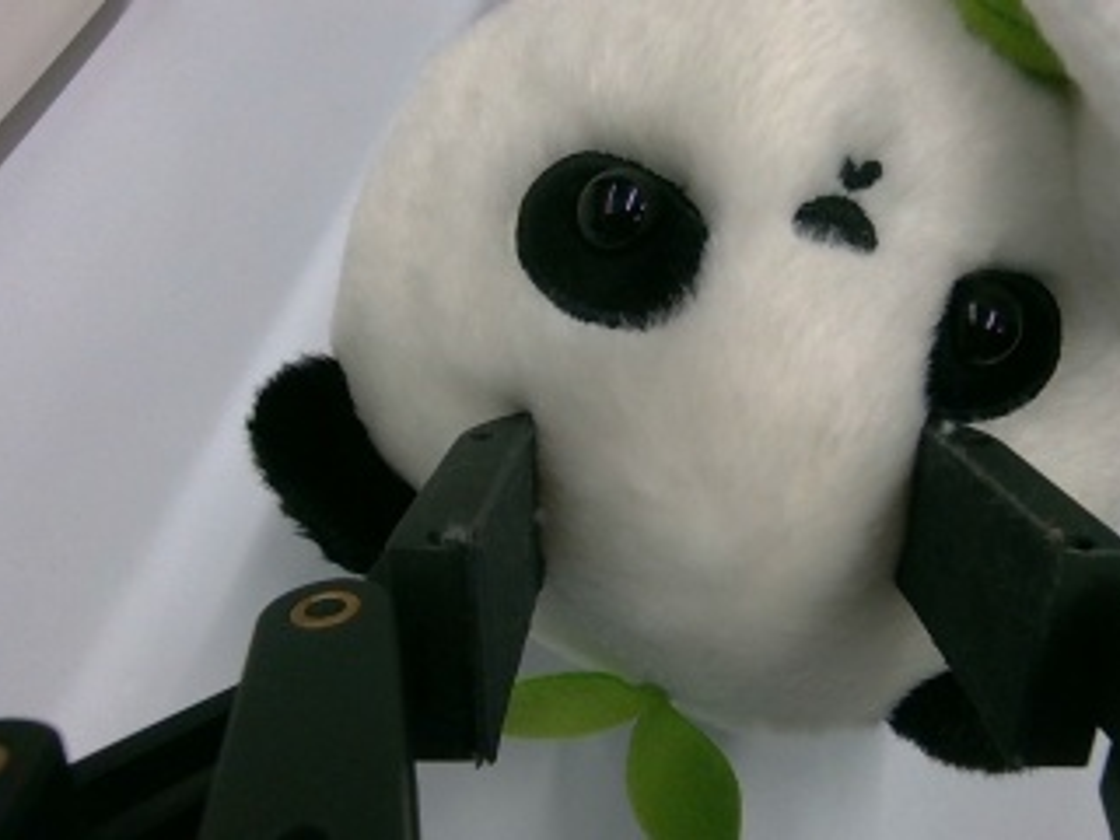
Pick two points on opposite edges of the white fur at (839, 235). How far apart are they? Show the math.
True size ≈ 7.9 cm
Edges: (543, 488), (1025, 77)
Size in the image = √((1025 - 543)² + (488 - 77)²) = 633 px
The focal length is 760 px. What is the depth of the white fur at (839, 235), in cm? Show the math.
Depth = focal length · true size / size in the image = 760 · 7.9 / 633 = 9.5 cm
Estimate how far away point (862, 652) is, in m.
0.105
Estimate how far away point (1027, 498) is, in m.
0.071
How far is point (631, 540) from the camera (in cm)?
10.6
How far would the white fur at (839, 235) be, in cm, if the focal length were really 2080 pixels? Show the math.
Depth = focal length · true size / size in the image = 2080 · 7.9 / 633 = 26.0 cm
